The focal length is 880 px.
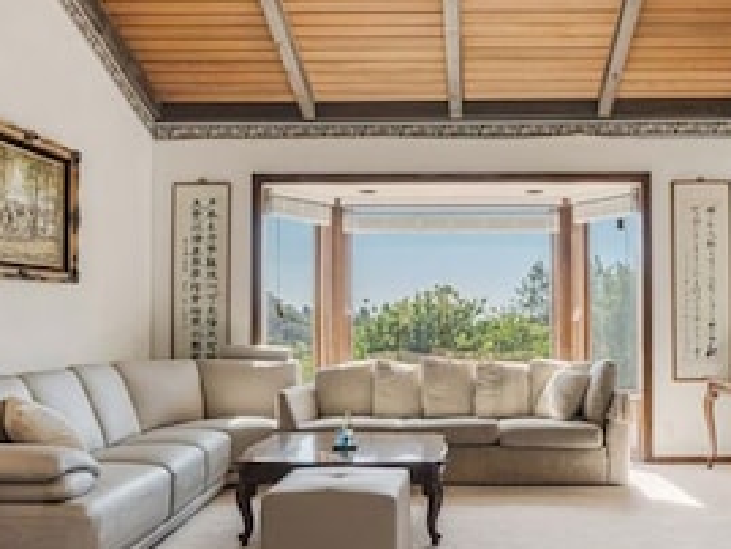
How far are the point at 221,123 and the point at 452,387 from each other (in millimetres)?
2766

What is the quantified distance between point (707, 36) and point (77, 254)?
4420mm

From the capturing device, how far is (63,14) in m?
5.73

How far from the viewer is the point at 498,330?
8.45 metres

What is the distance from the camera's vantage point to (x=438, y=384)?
21.0 ft

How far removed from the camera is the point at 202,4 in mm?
5926

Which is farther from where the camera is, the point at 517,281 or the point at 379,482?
the point at 517,281

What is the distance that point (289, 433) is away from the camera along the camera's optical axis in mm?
5934

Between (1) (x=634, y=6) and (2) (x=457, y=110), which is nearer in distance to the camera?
(1) (x=634, y=6)

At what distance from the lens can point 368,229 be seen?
8.46 metres

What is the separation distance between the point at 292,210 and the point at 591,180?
106 inches

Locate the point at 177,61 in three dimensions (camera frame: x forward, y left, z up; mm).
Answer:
(6609, 1327, 1534)

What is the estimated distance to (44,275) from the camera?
17.8 ft

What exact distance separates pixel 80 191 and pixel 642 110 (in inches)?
161

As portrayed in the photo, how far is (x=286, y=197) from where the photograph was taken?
25.9 feet

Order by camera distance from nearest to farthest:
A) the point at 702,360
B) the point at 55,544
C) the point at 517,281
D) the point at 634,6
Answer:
the point at 55,544 < the point at 634,6 < the point at 702,360 < the point at 517,281

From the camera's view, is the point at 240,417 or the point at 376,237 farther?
the point at 376,237

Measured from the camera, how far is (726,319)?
21.4ft

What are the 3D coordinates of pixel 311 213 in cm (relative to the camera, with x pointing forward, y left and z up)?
(815, 47, 55)

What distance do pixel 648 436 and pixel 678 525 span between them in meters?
2.11

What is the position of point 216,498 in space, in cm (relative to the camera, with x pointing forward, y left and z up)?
(557, 92, -142)

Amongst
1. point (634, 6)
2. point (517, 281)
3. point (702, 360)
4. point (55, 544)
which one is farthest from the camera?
point (517, 281)

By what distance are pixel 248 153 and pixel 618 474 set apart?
3.76 metres
